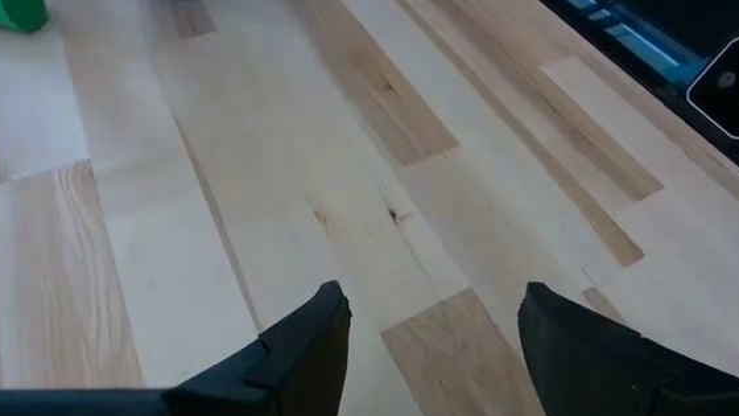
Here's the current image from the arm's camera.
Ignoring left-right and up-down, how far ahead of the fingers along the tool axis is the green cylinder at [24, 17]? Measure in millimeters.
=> 183 mm
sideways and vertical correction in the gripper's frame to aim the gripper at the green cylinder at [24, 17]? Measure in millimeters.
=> left: 230 mm and up: 89 mm
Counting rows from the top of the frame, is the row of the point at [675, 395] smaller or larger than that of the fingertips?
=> larger
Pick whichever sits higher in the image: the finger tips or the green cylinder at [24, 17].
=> the green cylinder at [24, 17]
